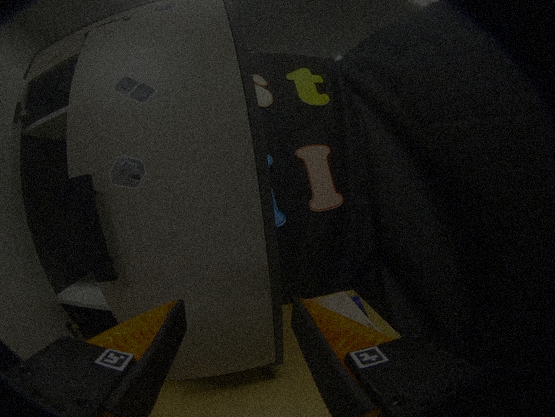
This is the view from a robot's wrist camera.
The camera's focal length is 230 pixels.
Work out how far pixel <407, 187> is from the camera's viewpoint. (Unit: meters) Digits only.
0.866
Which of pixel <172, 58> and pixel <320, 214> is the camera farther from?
pixel <320, 214>
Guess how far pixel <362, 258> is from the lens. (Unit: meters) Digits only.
1.138
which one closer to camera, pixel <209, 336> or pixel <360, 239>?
pixel <209, 336>
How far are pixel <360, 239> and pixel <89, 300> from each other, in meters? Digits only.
1.165
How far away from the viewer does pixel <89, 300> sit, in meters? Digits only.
0.333
